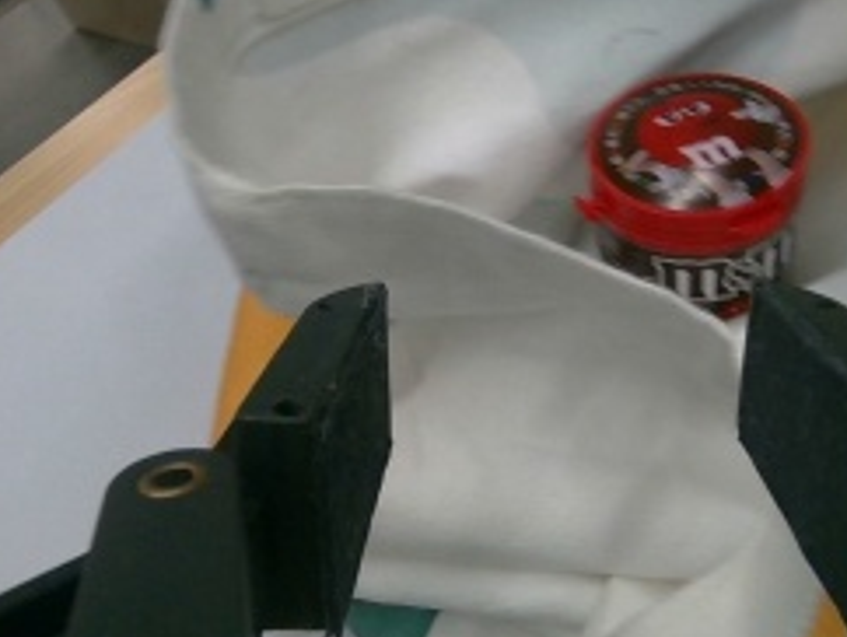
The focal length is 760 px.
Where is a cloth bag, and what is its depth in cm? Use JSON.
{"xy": [418, 22], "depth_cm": 24.7}
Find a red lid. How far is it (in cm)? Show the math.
Pixel: (701, 138)
Edges: (588, 145), (802, 180)
Apparent size = √((802 − 588)² + (180 − 145)²) = 217 px
Real size ≈ 6.2 cm
Depth = focal length × real size ÷ apparent size = 760 × 6.2 ÷ 217 = 21.7 cm
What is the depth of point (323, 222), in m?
0.148
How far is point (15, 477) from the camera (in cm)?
28.7
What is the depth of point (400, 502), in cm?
18.5
